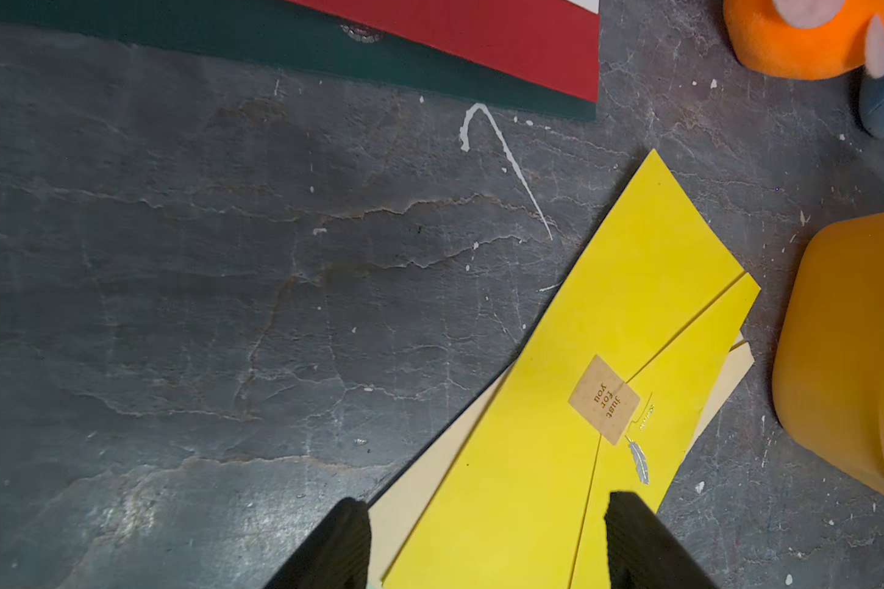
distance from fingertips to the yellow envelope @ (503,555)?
Around 0.10m
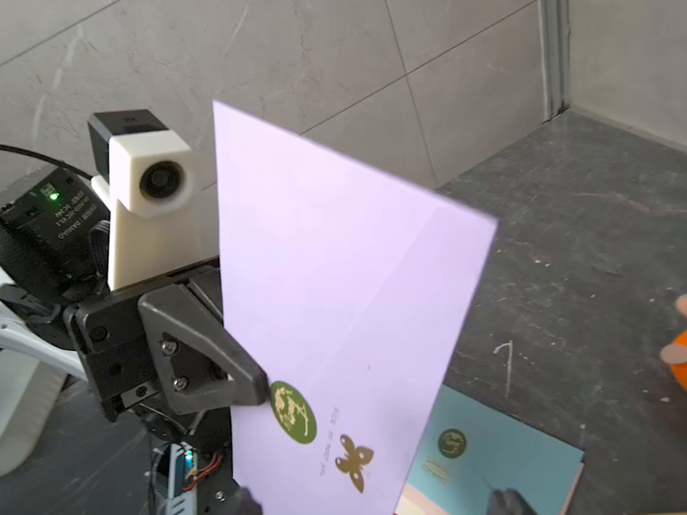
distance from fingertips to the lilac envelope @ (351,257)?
Around 0.06m
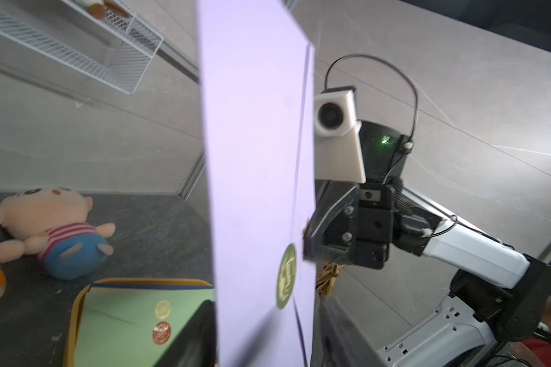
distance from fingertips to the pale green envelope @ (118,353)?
Around 0.34m
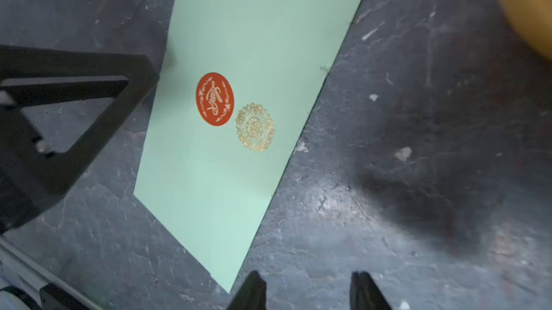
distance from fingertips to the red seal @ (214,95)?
Around 0.11m
